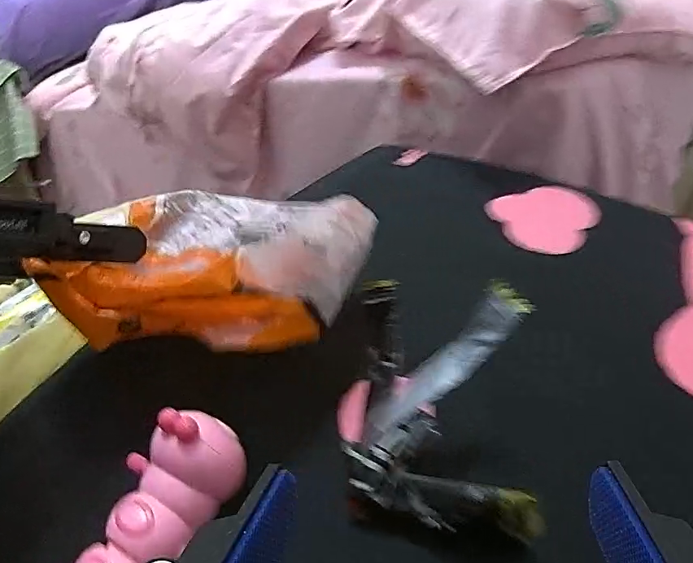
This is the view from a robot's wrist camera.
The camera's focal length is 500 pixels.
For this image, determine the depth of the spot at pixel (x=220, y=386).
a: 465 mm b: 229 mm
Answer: b
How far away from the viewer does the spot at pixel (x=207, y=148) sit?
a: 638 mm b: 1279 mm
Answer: a
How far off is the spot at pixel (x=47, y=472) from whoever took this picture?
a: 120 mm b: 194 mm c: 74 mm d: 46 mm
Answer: b
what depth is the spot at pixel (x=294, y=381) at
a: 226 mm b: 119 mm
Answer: a
